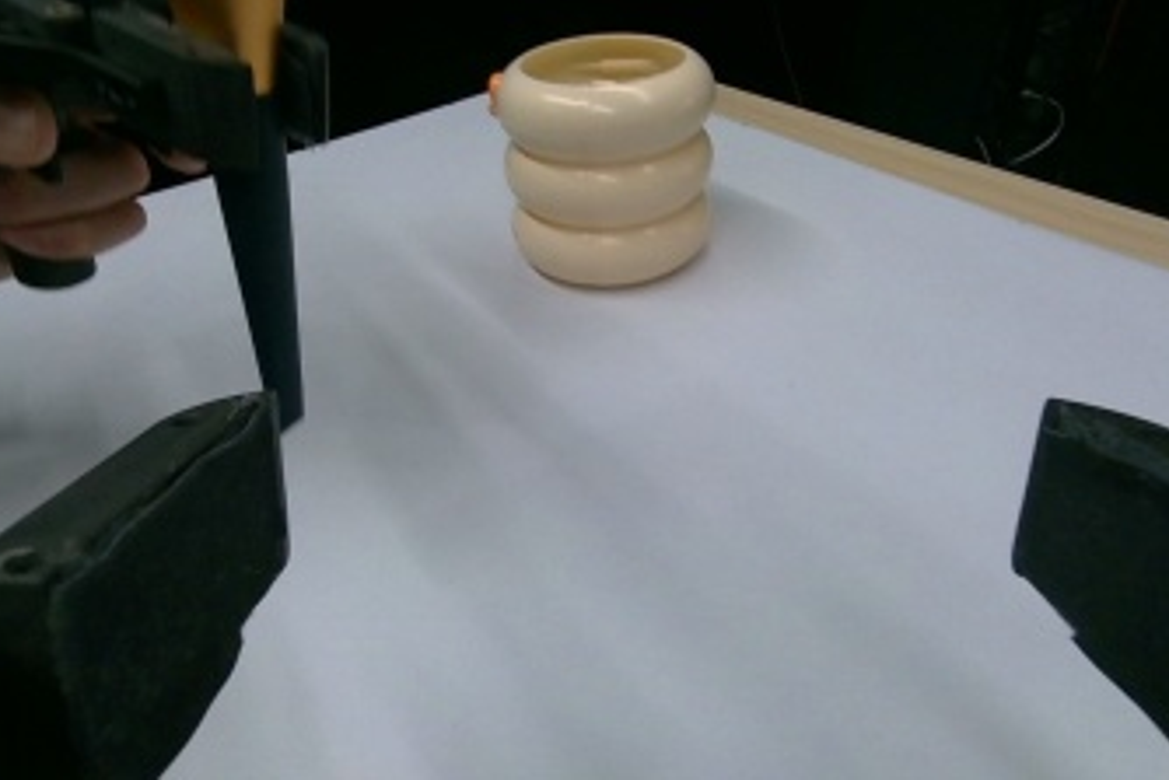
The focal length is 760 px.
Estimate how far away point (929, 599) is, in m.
0.230
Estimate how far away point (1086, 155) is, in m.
1.553
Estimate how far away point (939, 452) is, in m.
0.276
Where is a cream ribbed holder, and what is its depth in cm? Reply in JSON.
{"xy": [603, 96], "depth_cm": 31.7}
